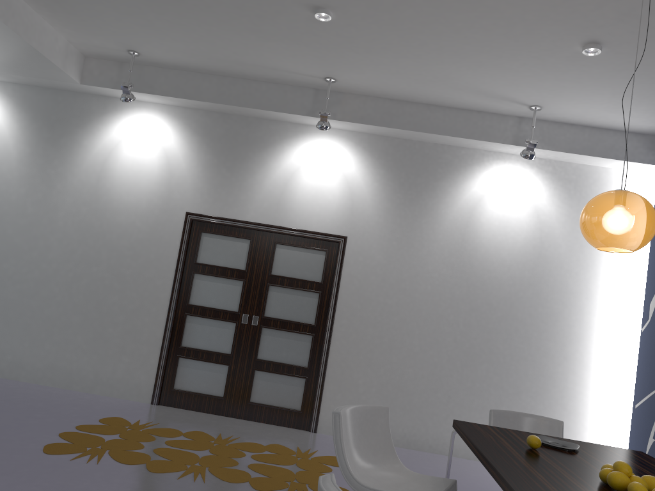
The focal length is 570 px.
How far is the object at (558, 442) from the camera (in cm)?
315.0
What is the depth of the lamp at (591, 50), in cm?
416.5
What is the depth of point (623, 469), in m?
2.40
